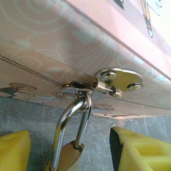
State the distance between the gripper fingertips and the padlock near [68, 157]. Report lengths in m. Close to 0.014m.
